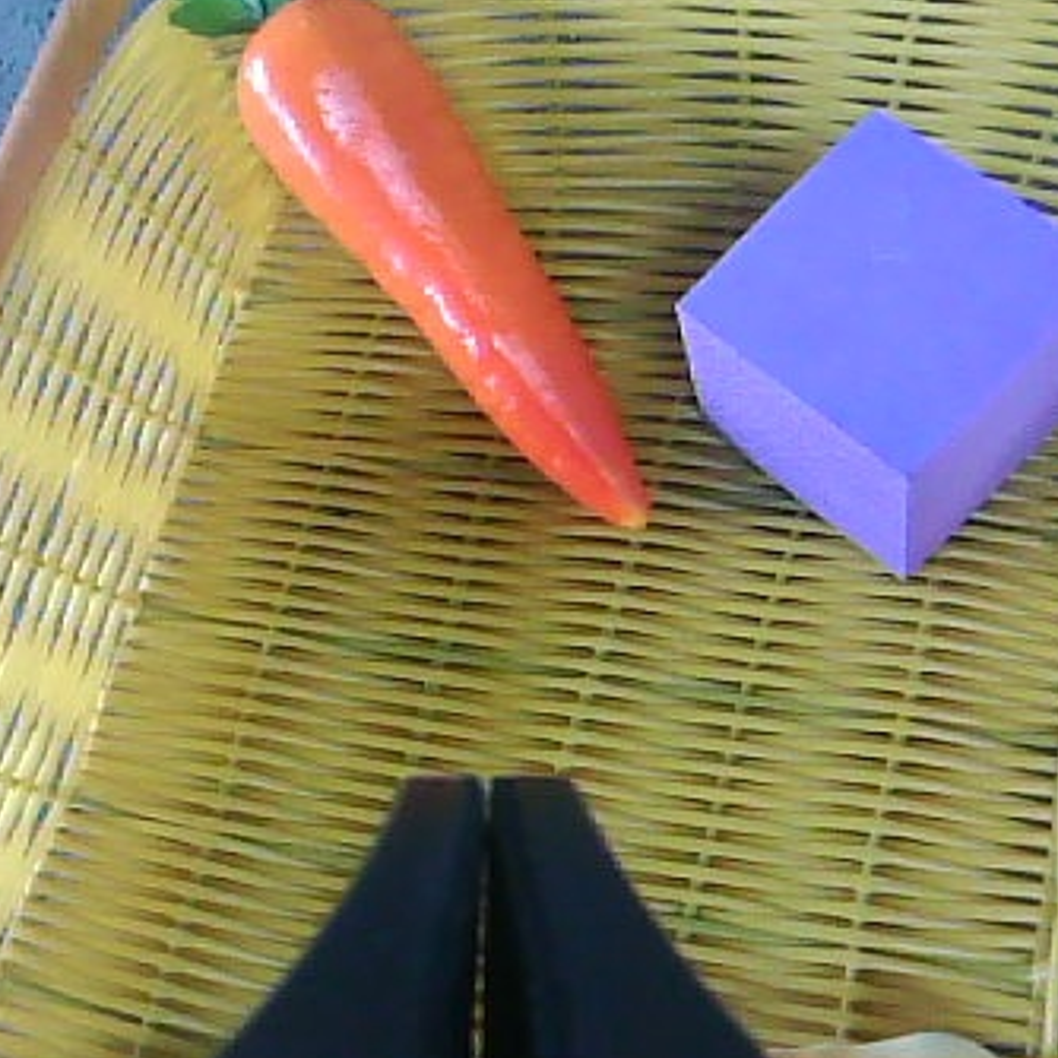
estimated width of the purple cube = 3 inches
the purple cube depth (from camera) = 12 inches
